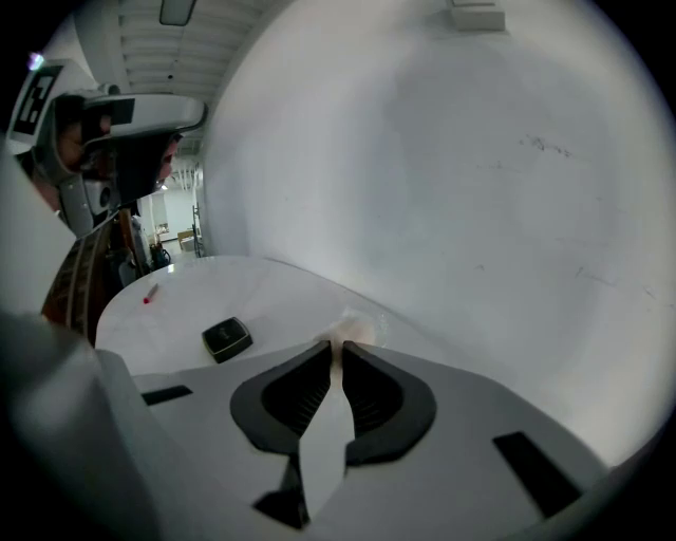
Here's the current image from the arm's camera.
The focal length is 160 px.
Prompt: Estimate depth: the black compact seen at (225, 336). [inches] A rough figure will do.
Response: 8 in.

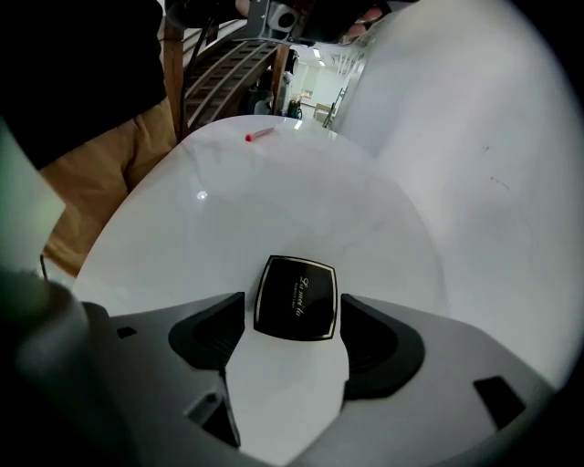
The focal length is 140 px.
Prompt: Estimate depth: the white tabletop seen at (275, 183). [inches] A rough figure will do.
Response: 8 in.

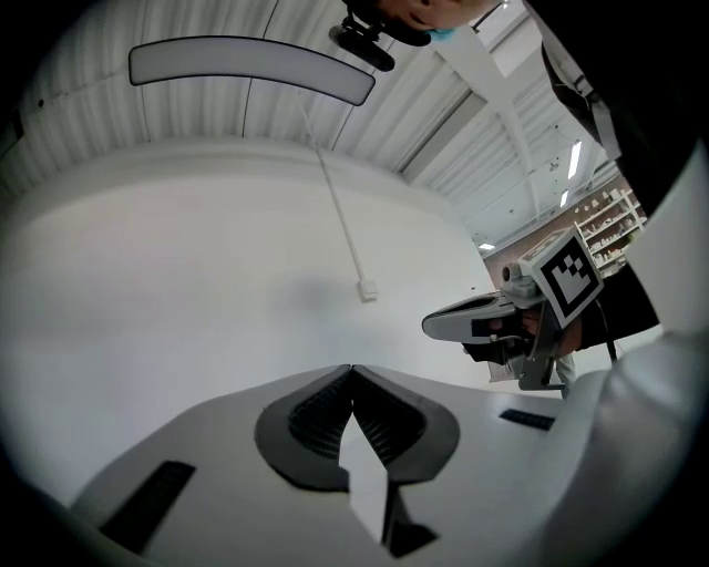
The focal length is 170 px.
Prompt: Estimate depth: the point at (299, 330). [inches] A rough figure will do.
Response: 22 in.

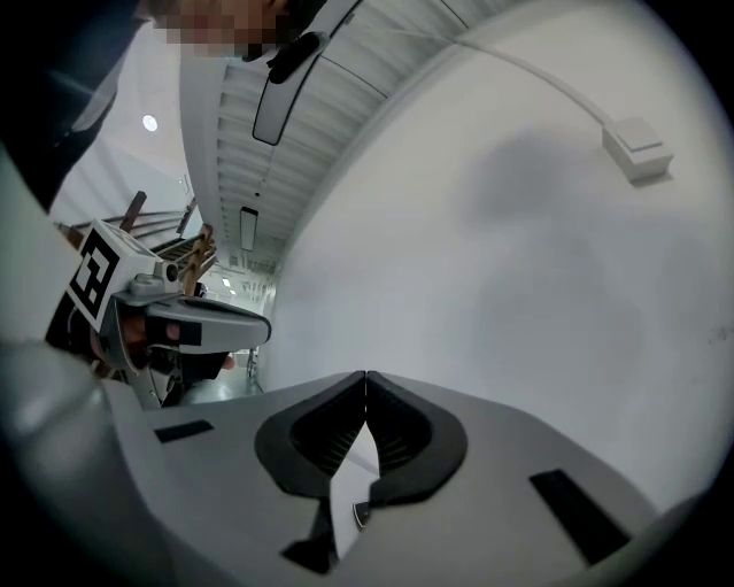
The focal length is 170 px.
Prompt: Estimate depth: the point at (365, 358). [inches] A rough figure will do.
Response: 18 in.

